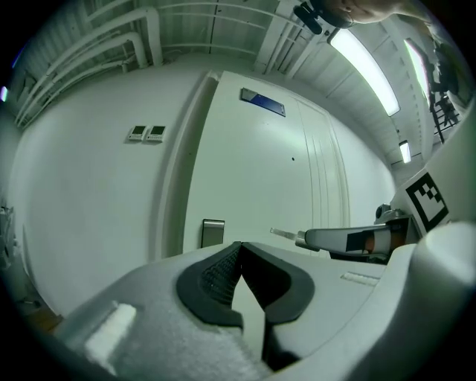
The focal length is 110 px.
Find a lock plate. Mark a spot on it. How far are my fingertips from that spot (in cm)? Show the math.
Where the fingertips would meet: pixel (247, 239), depth ≈ 11.0 cm
Lock plate: pixel (213, 232), depth ≈ 32.8 cm
Ahead = object depth - fingertip depth = 32.8 - 11.0 = 21.8 cm
Right of the fingertips ≈ -9.1 cm
Down from the fingertips ≈ 8.4 cm
Straight-line distance = √(ahead² + right² + down²) = √(21.8² + (-9.1)² + 8.4²) = 25.1 cm
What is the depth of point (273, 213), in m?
0.413
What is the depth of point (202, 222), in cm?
32.9
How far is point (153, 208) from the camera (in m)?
0.349
